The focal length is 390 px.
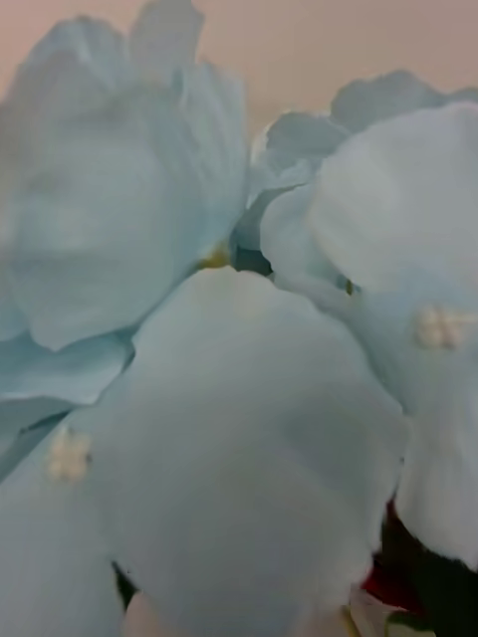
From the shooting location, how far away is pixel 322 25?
145 mm

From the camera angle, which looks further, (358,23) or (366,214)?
(358,23)

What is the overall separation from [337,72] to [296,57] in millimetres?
16

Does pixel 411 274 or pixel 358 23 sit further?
pixel 358 23

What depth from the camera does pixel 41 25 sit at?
139 mm

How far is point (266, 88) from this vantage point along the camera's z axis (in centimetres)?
14.2

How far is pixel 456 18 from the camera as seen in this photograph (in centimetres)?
14.7

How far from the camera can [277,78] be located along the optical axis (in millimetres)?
143

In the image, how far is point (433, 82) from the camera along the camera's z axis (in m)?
0.146

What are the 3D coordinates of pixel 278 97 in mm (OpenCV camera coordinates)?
(15, -82, 143)

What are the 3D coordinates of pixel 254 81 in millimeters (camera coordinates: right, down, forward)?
(6, -88, 142)

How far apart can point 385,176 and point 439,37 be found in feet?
0.461

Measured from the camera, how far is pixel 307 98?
0.143 metres

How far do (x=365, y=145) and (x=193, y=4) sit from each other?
0.132m

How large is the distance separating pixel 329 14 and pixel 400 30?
0.028m

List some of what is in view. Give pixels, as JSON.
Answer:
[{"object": "blue flower", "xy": [229, 399]}]

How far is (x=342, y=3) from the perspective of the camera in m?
0.145
